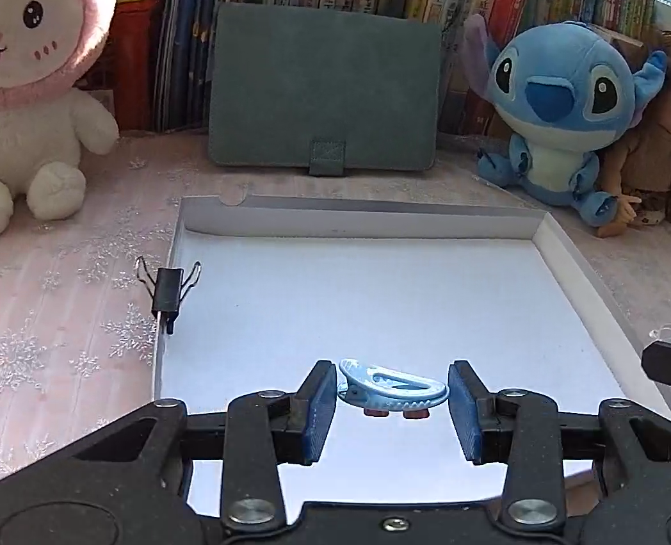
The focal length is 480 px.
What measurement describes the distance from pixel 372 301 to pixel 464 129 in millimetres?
290

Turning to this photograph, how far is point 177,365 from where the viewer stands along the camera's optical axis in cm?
25.3

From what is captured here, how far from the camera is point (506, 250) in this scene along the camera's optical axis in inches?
14.99

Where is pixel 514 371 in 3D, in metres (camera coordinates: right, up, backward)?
(0.114, -0.065, -0.289)

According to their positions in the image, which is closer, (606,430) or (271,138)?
(606,430)

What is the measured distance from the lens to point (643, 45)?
15.79 inches

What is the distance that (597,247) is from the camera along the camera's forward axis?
42.1 cm

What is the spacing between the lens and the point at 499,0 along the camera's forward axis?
0.422 metres

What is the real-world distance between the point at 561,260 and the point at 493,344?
11.5 centimetres

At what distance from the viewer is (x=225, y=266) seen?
0.320 m

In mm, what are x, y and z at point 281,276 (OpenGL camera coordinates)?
(-37, -3, -322)

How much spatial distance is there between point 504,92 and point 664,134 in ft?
0.669

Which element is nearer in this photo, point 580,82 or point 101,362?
point 101,362

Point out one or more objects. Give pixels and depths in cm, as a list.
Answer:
- pink bunny plush [15, 65]: 25.0 cm
- green case [325, 88]: 40.8 cm
- black binder clip [168, 289]: 25.3 cm
- shallow white box lid [565, 264]: 35.6 cm
- light blue plastic clip [392, 389]: 15.4 cm
- Stitch plush [559, 110]: 37.3 cm

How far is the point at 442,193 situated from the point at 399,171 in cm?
4.8

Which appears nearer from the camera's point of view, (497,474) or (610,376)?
(497,474)

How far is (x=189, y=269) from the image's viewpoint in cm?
30.9

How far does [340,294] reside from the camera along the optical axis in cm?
31.8
